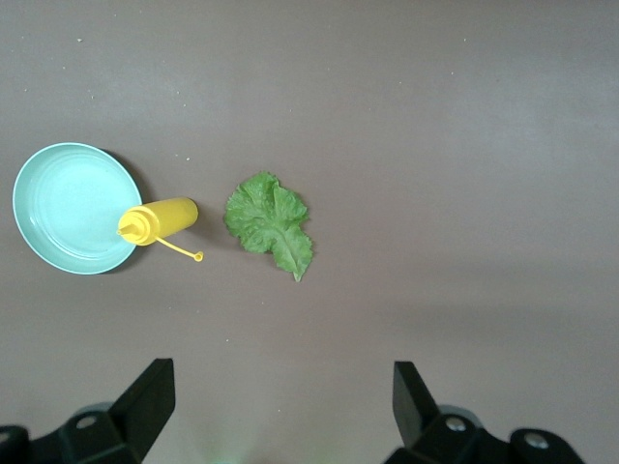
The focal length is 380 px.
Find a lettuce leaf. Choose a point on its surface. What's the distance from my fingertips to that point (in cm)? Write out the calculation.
Where the fingertips would meet: at (287, 369), depth ≈ 16.4 cm
Lettuce leaf: at (272, 225), depth ≈ 55.8 cm
Ahead = object depth - fingertip depth = 55.8 - 16.4 = 39.4 cm
Right of the fingertips ≈ -4.8 cm
Down from the fingertips ≈ -7.2 cm
Distance = √(ahead² + right² + down²) = √(39.4² + (-4.8)² + (-7.2)²) = 40.3 cm
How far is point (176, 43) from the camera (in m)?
0.53
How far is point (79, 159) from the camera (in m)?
0.56
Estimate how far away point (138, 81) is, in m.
0.54
